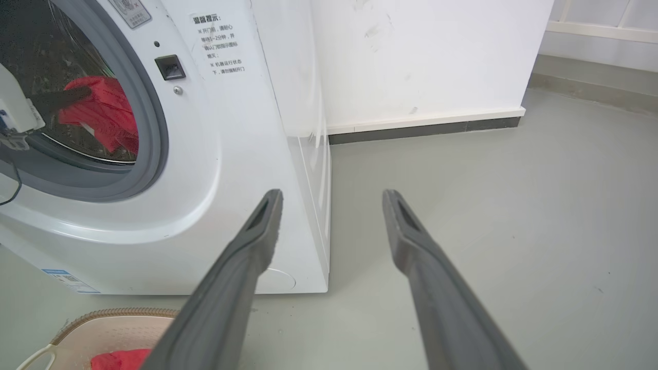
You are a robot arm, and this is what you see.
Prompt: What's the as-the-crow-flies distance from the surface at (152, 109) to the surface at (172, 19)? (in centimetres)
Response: 11.2 cm

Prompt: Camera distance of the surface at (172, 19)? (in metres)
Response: 0.201 m

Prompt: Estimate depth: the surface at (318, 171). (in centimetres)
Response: 51.3 cm

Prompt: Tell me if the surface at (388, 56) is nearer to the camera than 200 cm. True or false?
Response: true

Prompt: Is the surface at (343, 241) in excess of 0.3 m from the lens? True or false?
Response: true

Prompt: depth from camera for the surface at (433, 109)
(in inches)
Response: 34.4 in

